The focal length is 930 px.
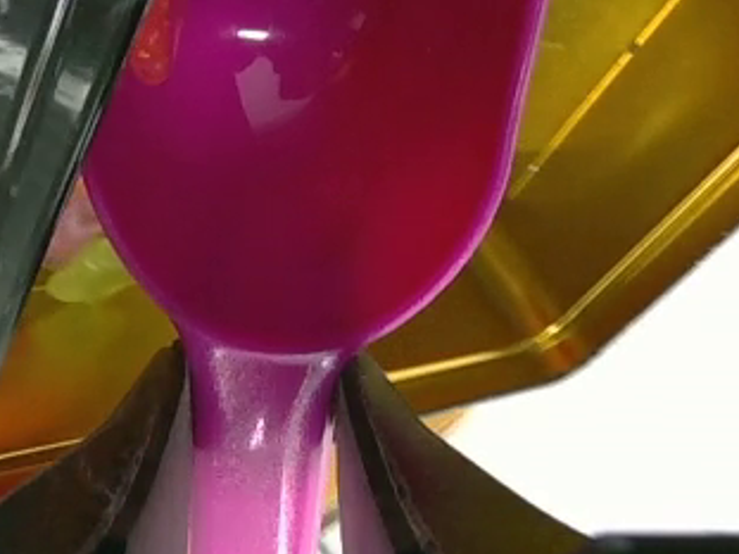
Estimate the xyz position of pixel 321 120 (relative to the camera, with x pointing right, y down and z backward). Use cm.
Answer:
(-0.7, -2.1, -12.4)

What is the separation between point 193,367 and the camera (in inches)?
5.15

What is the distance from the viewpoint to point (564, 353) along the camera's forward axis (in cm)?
24.2

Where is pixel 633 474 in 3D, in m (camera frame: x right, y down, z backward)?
(0.189, 0.142, -0.699)

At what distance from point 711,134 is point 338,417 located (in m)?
0.129

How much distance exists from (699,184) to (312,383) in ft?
0.407

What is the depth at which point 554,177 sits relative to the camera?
0.793 feet

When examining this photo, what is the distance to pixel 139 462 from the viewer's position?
9.5cm

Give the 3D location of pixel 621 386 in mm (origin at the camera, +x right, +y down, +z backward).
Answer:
(177, 77, -683)

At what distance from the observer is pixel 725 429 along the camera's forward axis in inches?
25.20

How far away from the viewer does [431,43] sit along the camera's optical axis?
4.71 inches

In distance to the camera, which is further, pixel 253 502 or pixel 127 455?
pixel 253 502

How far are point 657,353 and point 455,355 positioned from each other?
18.12 inches

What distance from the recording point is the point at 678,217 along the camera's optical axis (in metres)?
0.221

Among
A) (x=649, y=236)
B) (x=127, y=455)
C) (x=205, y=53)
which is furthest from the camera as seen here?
(x=649, y=236)

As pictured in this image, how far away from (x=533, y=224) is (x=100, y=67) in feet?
0.583

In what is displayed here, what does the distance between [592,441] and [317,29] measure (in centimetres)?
63.7

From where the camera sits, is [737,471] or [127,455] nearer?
[127,455]

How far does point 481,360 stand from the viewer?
23.5 centimetres

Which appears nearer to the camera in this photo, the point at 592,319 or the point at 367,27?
the point at 367,27

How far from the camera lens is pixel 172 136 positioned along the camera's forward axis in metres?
0.122

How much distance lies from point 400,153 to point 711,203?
117 millimetres

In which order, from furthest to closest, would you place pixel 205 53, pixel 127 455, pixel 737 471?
1. pixel 737 471
2. pixel 205 53
3. pixel 127 455
